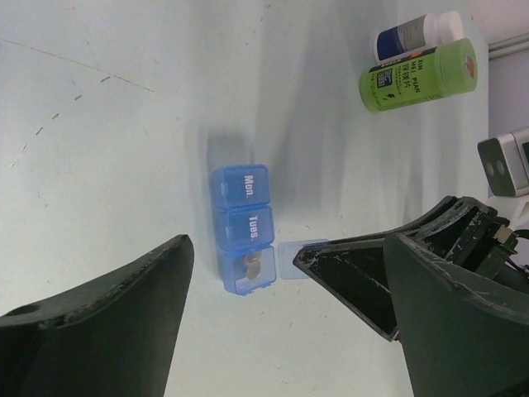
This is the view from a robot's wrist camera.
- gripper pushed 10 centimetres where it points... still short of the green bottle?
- yes
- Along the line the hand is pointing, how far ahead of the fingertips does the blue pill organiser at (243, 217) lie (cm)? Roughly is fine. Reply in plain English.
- Estimated 6 centimetres.
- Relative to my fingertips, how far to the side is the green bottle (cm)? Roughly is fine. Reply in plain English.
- About 14 centimetres to the right, I think.
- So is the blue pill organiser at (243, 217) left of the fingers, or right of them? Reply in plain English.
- From what I can see, left.
